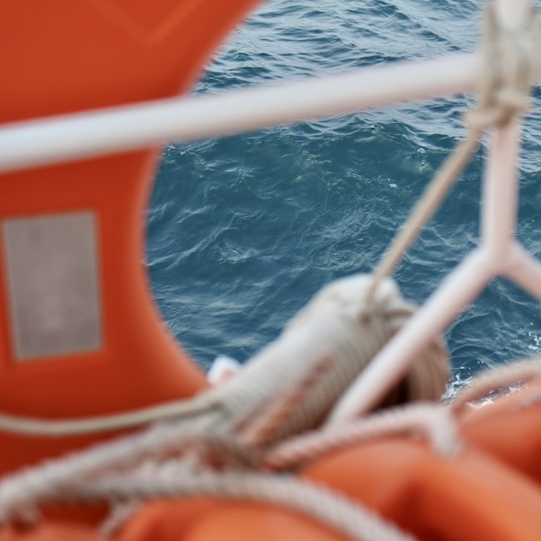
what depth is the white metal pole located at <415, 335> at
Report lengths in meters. 1.096m
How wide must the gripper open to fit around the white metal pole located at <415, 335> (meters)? 0.020m
